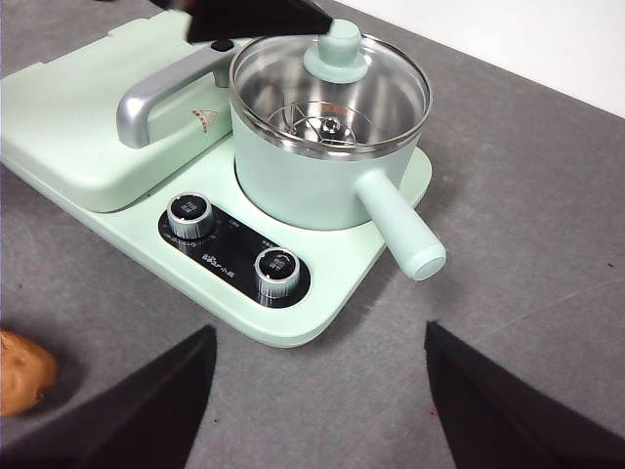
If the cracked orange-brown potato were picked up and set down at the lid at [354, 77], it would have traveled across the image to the right.
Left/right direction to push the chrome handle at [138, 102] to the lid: right.
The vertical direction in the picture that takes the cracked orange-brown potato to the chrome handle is up.
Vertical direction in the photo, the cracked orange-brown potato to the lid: up.
